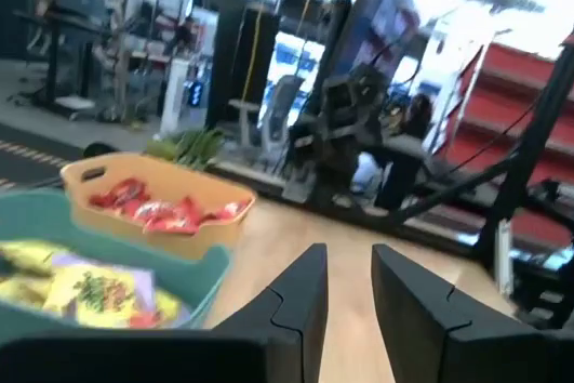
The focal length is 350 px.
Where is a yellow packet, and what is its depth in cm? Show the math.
Position in the image: (28, 253)
Edges: (24, 268), (31, 241)
Apparent span = √((31 − 24)² + (268 − 241)²) = 28 px
True span ≈ 2.3 cm
Depth = focal length × true span / apparent span = 350 × 2.3 / 28 = 28.7 cm
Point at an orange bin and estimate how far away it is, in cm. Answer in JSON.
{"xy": [90, 174], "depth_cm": 43.2}
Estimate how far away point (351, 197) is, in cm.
74.5
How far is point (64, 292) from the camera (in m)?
0.252
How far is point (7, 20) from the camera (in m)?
3.840
